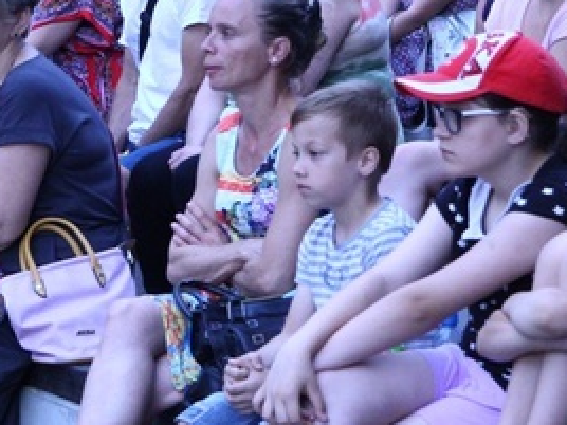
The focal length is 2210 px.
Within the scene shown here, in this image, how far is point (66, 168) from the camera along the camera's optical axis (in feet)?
19.1

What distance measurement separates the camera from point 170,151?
670 cm

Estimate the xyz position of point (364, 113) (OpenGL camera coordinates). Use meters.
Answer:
(0.18, 0.22, -4.91)

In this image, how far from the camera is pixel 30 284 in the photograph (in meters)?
5.76

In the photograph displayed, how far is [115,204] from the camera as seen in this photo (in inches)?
232

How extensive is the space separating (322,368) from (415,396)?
211mm

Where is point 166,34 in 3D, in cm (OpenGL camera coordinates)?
(-37, 56, -697)

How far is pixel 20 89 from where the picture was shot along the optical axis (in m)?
5.76

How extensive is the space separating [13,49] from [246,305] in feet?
4.04

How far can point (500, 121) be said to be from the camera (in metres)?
4.59

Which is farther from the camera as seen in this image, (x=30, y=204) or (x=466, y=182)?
(x=30, y=204)

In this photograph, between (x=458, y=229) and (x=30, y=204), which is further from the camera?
(x=30, y=204)

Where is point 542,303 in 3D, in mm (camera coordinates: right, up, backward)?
(483, -169, -4176)

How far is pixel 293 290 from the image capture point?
5.27 meters

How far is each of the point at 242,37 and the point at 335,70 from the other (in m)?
0.88

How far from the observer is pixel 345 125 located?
488cm

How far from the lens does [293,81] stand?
18.5 ft

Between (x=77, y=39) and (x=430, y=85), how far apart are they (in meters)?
3.17

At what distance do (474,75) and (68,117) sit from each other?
1.53 meters

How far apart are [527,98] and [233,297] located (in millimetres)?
922
